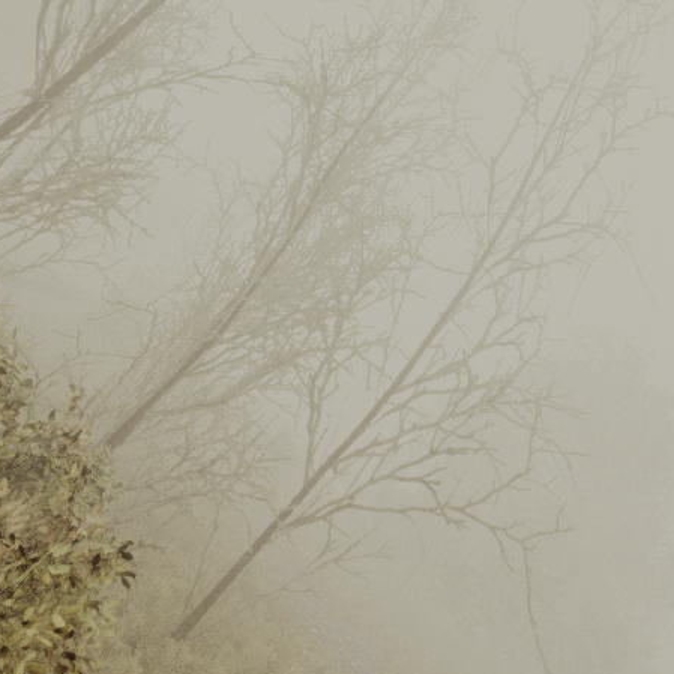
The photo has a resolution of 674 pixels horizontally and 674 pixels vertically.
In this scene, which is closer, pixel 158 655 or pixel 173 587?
pixel 158 655

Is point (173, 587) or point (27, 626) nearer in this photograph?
point (27, 626)

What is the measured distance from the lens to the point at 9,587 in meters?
3.98

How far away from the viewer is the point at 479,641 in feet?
96.6

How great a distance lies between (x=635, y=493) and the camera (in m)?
26.3

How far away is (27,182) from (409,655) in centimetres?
1869

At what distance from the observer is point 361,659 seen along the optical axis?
1526 cm

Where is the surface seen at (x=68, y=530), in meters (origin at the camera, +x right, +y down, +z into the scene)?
(-2.25, 1.62, 4.44)

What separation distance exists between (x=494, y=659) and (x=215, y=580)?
950 inches

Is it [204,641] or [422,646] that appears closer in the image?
[204,641]

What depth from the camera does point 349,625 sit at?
56.1 feet

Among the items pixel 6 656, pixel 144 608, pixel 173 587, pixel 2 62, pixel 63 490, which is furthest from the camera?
pixel 2 62

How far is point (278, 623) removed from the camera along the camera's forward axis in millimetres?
12507

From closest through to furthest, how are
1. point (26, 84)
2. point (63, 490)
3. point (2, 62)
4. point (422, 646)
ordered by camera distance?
point (63, 490)
point (422, 646)
point (2, 62)
point (26, 84)

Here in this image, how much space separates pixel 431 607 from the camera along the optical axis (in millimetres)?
28805

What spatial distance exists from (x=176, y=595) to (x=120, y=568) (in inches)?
254

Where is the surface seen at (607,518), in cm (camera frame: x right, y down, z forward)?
(1529, 1009, 2663)

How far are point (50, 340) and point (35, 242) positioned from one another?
20.6m

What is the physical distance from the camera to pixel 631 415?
2445cm

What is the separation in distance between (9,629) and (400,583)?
26.5 m

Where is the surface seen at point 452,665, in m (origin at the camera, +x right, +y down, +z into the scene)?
(5.27, 14.41, 22.10)
